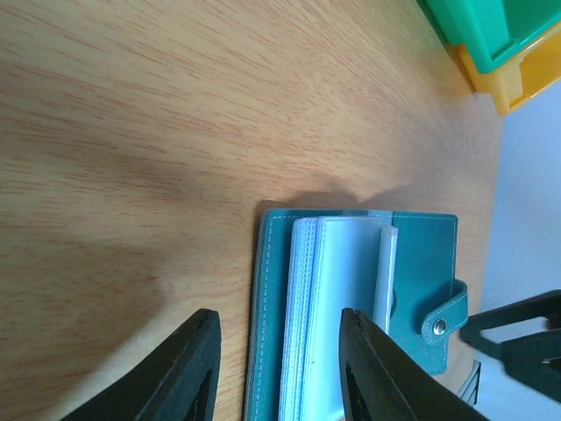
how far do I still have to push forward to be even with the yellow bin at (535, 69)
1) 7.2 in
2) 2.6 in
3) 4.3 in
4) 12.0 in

4

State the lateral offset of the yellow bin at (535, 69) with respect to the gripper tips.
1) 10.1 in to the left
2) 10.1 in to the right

2

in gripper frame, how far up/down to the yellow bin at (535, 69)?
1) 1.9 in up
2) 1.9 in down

1

